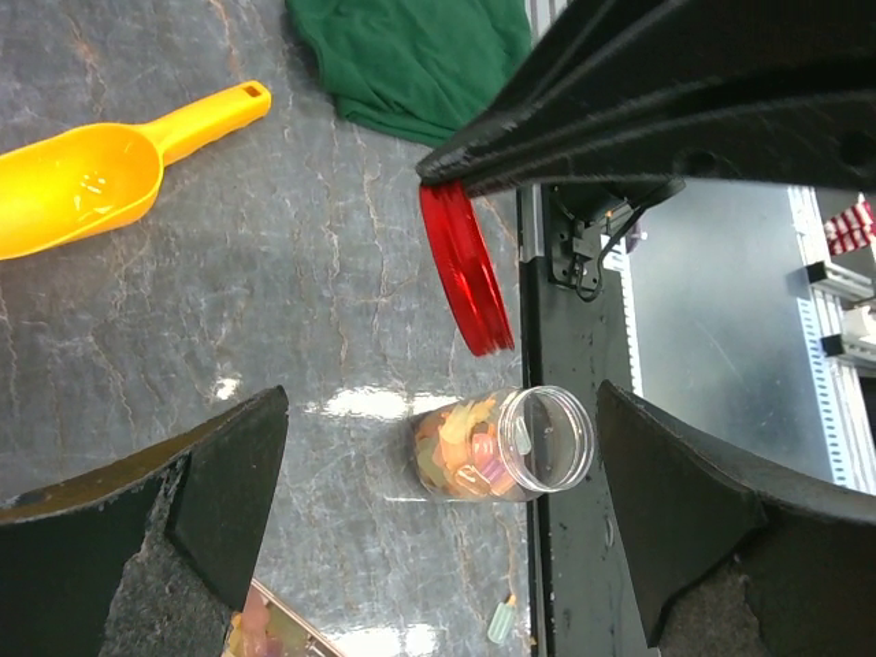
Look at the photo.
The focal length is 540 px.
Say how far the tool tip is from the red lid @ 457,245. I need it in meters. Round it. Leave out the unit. 0.04
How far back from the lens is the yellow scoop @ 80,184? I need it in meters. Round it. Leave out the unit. 0.32
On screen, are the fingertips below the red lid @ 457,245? yes
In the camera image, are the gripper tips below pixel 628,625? no
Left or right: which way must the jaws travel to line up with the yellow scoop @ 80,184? left
